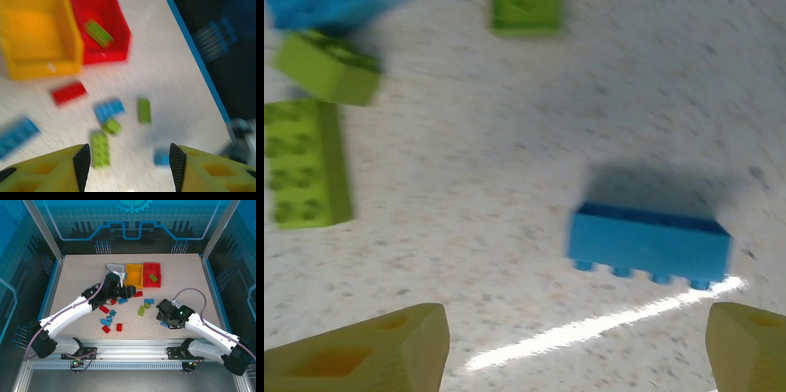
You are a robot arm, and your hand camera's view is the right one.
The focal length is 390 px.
Physically, the green studded plate at pixel (x=305, y=162) is about 6.2 cm in length.
Comparing the green studded plate at pixel (x=305, y=162) with the bright blue brick at pixel (x=649, y=246), the object at greater depth is the green studded plate.
The camera sees the green block at pixel (x=325, y=68) at a depth of 16.9 cm.
The distance from the green studded plate at pixel (x=305, y=162) to the bright blue brick at pixel (x=649, y=246) is 16.9 cm.
